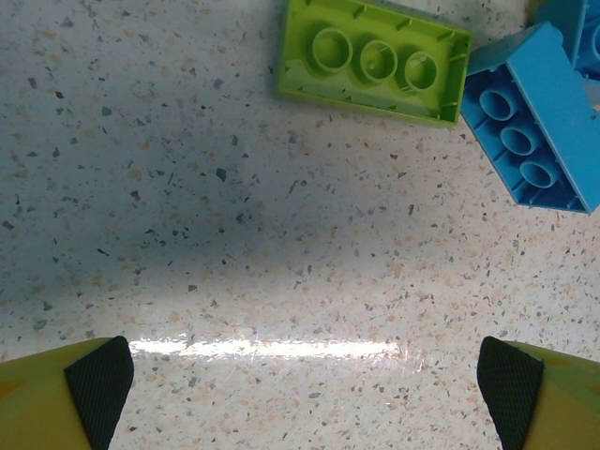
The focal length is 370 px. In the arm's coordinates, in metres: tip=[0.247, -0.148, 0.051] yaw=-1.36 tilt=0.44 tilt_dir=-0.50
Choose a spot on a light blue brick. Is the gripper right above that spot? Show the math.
Light blue brick: at (530, 116)
Where the gripper would land: (271, 303)
Offset right in the image ≈ 0.084 m
Offset up in the image ≈ 0.066 m
Image right, in the arm's axes = (cos(yaw), sin(yaw)) = (cos(-1.36), sin(-1.36)) = (0.209, -0.978)
Image up, in the arm's axes = (-sin(yaw), cos(yaw)) = (0.978, 0.209)
Move = offset right × image right + offset up × image up = 0.084 × (0.209, -0.978) + 0.066 × (0.978, 0.209) = (0.082, -0.068) m
Target = tip + move = (0.247, -0.148) + (0.082, -0.068) = (0.329, -0.216) m
Length of the move = √(0.082² + (-0.068)²) = 0.107 m
Lined up (within 0.02 m)? 0.107 ≥ 0.02, so no
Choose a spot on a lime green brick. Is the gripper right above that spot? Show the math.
Lime green brick: at (374, 61)
Where the gripper would land: (271, 303)
Offset right in the image ≈ 0.033 m
Offset up in the image ≈ 0.084 m
Image right, in the arm's axes = (cos(yaw), sin(yaw)) = (cos(-1.36), sin(-1.36)) = (0.209, -0.978)
Image up, in the arm's axes = (-sin(yaw), cos(yaw)) = (0.978, 0.209)
Move = offset right × image right + offset up × image up = 0.033 × (0.209, -0.978) + 0.084 × (0.978, 0.209) = (0.089, -0.015) m
Target = tip + move = (0.247, -0.148) + (0.089, -0.015) = (0.336, -0.163) m
Length of the move = √(0.089² + (-0.015)²) = 0.090 m
Lined up (within 0.02 m)? 0.090 ≥ 0.02, so no
